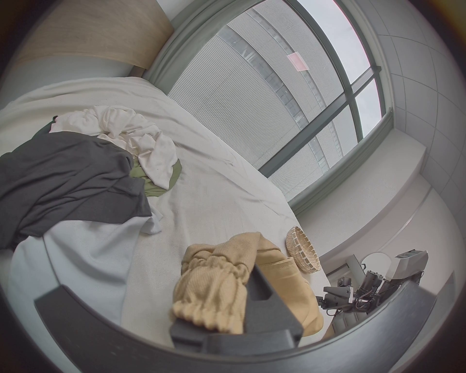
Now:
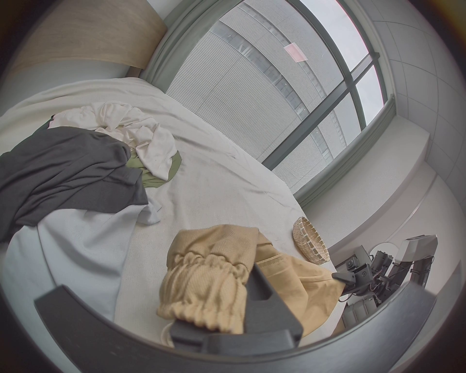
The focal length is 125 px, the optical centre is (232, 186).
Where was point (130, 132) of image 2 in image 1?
[132, 140]
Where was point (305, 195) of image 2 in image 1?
[299, 204]
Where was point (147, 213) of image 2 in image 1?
[151, 223]
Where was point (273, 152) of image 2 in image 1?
[270, 160]
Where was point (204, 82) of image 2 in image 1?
[206, 87]
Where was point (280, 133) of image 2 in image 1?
[278, 141]
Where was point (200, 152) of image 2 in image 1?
[199, 159]
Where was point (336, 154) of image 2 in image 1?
[332, 164]
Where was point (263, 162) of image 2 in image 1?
[259, 169]
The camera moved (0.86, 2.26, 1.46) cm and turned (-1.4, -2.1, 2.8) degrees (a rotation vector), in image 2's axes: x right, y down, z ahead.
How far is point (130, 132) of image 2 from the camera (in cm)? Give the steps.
Same point in image 1: (132, 140)
Lens distortion: too large to triangulate
Depth by eye ≈ 22.2 cm
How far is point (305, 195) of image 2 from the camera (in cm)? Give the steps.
Same point in image 1: (299, 204)
Lens distortion: too large to triangulate
Depth by eye ≈ 170.8 cm
